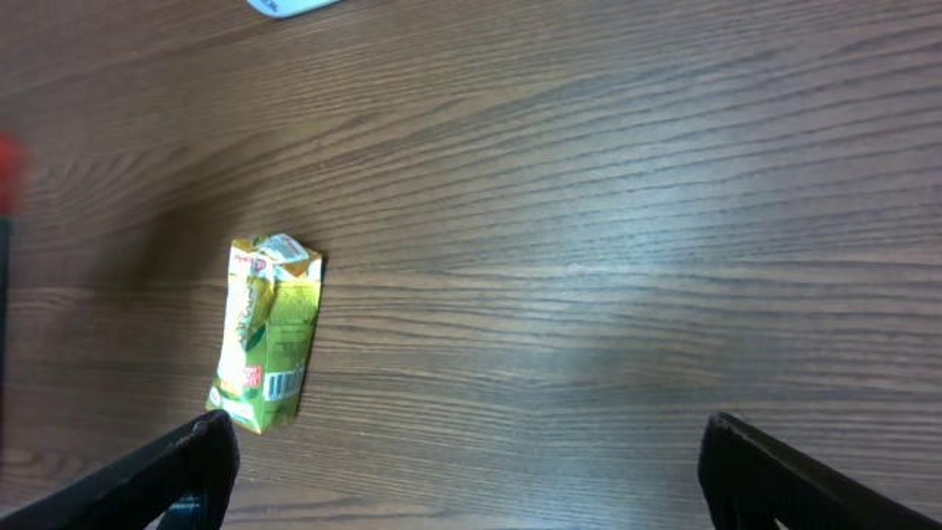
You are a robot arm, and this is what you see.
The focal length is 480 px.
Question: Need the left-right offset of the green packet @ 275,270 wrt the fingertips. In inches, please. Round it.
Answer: left 5 inches

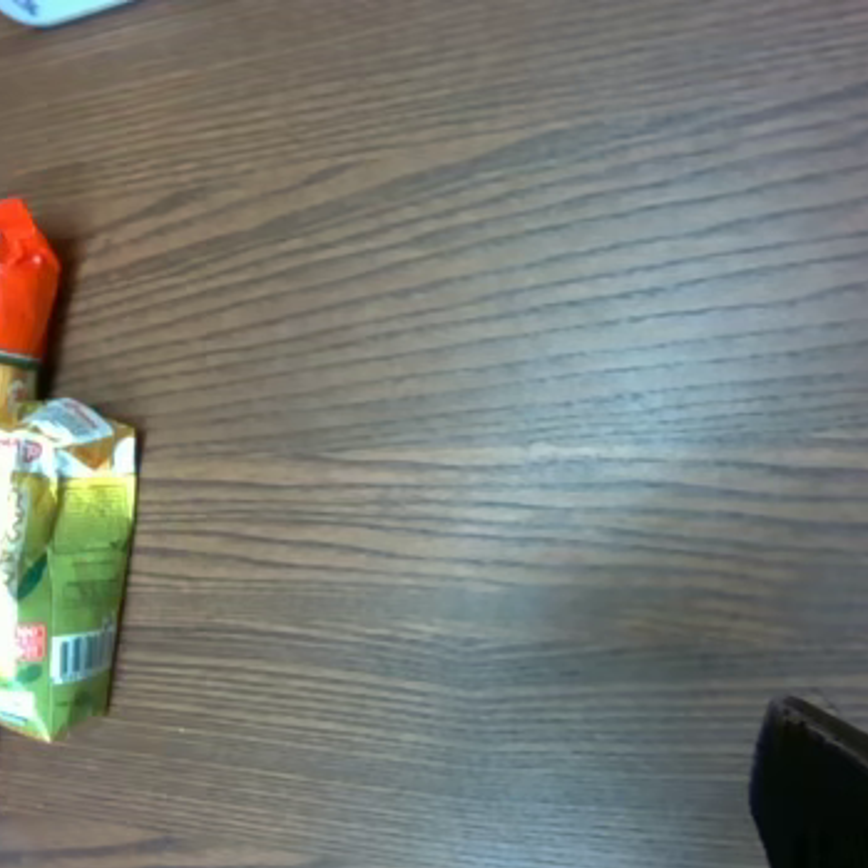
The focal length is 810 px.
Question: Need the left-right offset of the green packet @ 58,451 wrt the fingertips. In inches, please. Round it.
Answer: left 5 inches

